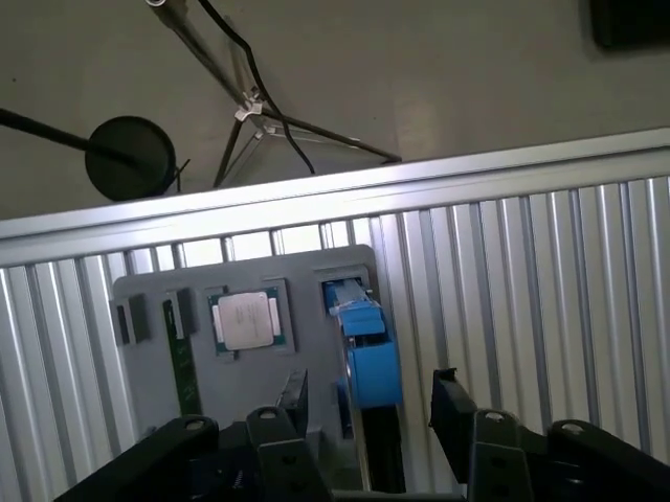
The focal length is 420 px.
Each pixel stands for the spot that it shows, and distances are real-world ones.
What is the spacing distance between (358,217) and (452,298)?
3.95 inches

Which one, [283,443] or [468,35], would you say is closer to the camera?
[283,443]

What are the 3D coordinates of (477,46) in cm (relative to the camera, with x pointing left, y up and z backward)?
(-38.7, 56.8, -110.9)

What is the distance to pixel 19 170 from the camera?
3.679ft

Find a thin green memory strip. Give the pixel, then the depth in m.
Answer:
(183, 361), 0.316 m

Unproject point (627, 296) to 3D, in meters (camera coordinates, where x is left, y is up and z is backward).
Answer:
(-0.240, -0.033, -0.336)

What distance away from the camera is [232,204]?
330 millimetres

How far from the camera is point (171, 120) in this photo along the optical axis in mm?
1102

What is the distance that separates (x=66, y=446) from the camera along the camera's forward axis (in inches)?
13.12

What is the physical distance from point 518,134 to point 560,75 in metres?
0.197

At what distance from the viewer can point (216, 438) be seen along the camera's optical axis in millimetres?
112

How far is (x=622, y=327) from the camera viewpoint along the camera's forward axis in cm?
33.6

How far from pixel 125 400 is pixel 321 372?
16.2 cm

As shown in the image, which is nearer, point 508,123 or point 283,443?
point 283,443

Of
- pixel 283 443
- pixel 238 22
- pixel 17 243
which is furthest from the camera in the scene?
pixel 238 22

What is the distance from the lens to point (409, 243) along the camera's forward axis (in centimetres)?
33.2

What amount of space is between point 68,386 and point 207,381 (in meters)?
0.115

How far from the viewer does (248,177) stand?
1090 mm
